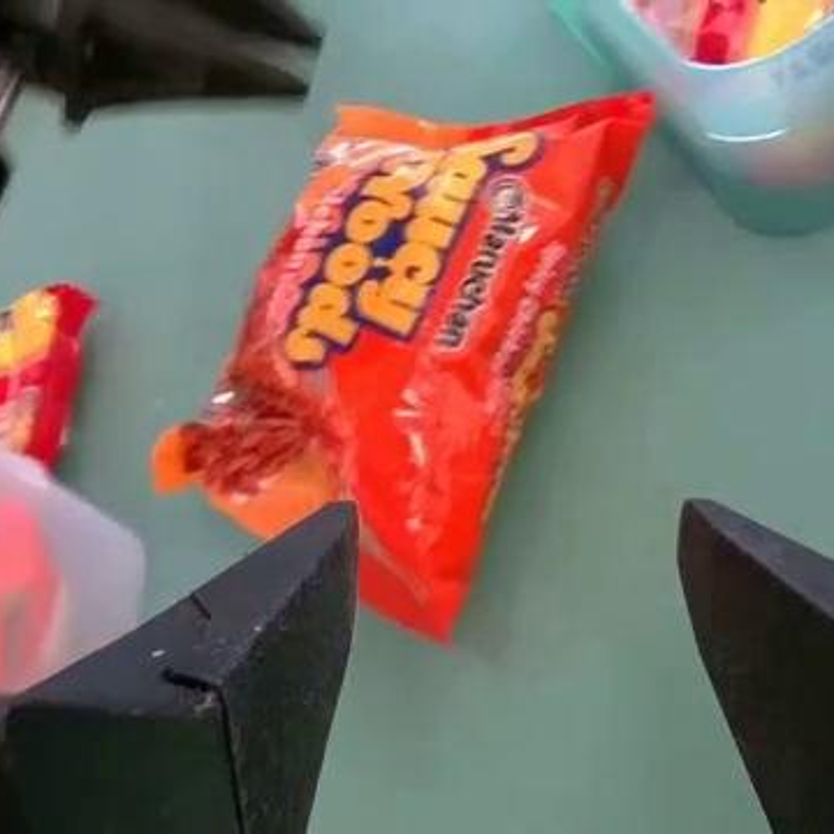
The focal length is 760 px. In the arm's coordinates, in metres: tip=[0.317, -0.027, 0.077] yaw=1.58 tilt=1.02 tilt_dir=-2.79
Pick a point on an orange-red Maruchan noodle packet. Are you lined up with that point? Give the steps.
Orange-red Maruchan noodle packet: pixel (401, 325)
Where the gripper would land if lowered straight down: (688, 671)
Error right in the picture ~ -0.050 m
Error up in the picture ~ 0.084 m
Picture right, in the arm's axes = (cos(yaw), sin(yaw)) = (cos(1.58), sin(1.58)) = (-0.009, 1.000)
Picture up, in the arm's axes = (-sin(yaw), cos(yaw)) = (-1.000, -0.009)
Move = error right * picture right + error up * picture up = -0.050 * (-0.009, 1.000) + 0.084 * (-1.000, -0.009) = (-0.084, -0.051) m
Target = tip + move = (0.317, -0.027) + (-0.084, -0.051) = (0.233, -0.078) m
Length of the move = sqrt((-0.084)**2 + (-0.051)**2) = 0.098 m
Lined up (within 0.02 m)? 0.098 >= 0.02, so no
